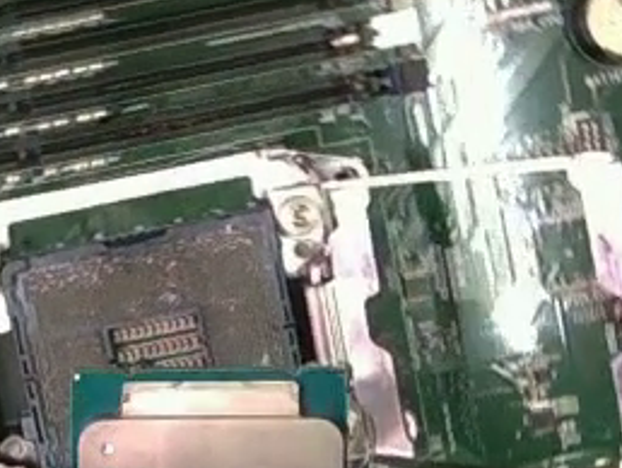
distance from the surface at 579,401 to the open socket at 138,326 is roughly 9.9 cm
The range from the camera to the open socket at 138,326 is 20.4 cm.
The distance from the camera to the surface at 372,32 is 19.4 cm.
